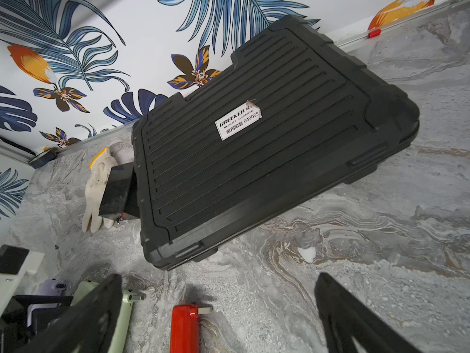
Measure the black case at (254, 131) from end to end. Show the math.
Real span ≈ 35.5 cm
Edge pixels: (137, 192), (371, 72)
Span in pixels = √((371 - 137)² + (192 - 72)²) = 263 px
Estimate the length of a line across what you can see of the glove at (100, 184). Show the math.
Real span ≈ 19.9 cm
Edge pixels: (97, 230), (104, 148)
Span in pixels = √((104 - 97)² + (230 - 148)²) = 82 px
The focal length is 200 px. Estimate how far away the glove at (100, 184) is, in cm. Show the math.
Distance from the camera = focal length · real span / span in pixels = 200 · 19.9 / 82 = 48.5 cm
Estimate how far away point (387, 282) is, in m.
0.22
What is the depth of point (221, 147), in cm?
28.4
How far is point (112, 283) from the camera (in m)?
0.09
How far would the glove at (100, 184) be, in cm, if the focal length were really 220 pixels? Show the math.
Distance from the camera = focal length · real span / span in pixels = 220 · 19.9 / 82 = 53.4 cm
